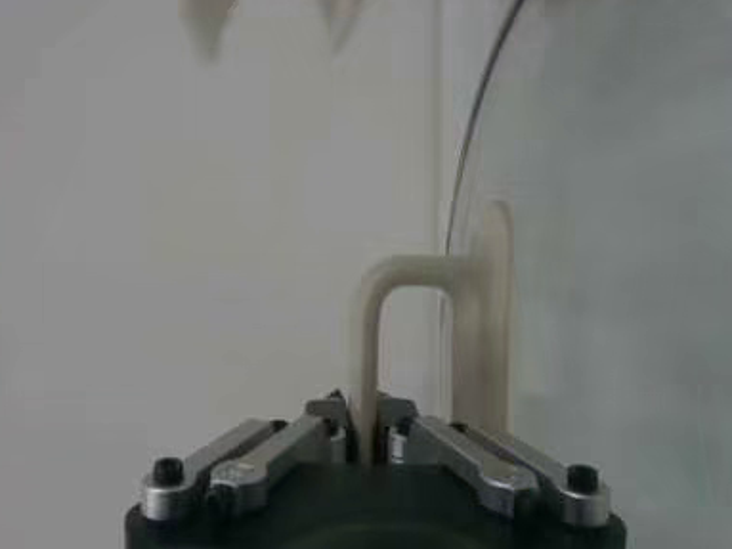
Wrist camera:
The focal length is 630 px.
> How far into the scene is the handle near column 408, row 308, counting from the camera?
58.5 cm.
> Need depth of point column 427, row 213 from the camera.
57.8 cm.
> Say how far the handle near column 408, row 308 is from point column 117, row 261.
26.7 cm.
